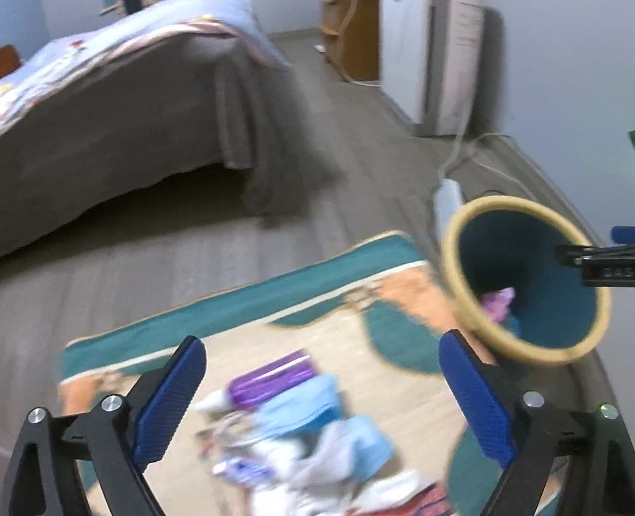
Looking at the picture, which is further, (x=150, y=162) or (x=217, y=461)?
(x=150, y=162)

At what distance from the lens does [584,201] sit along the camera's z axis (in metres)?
0.59

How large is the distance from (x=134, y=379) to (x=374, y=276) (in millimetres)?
309

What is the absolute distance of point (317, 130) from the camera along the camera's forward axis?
106.5 cm

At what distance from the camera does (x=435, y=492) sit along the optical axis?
191mm

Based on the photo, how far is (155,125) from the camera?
0.60 m

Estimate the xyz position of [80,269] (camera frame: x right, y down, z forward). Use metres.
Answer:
(-0.712, 0.036, 0.725)

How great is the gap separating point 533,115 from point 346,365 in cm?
91.5

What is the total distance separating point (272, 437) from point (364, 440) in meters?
0.08

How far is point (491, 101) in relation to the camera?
2.853 feet

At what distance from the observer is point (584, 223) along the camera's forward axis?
0.60 metres

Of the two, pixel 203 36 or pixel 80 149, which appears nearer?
pixel 203 36

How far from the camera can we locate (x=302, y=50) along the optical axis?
6.463ft

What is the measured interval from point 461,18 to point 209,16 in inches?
28.75

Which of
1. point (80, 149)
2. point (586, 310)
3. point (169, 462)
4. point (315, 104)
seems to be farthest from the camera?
point (315, 104)

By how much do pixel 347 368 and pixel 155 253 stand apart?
0.65m

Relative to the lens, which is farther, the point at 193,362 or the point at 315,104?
the point at 315,104

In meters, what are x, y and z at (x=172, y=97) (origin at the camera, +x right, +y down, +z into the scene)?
(-0.328, -0.358, 0.570)

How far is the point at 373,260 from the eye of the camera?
36.5 cm

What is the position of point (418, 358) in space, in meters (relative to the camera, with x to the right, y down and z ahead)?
(0.101, 0.102, 0.290)

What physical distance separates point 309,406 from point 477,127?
114.8 cm

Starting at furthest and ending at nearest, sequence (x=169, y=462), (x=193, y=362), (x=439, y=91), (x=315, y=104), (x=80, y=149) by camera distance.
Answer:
(x=315, y=104)
(x=439, y=91)
(x=80, y=149)
(x=169, y=462)
(x=193, y=362)

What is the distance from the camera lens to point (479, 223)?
395 mm
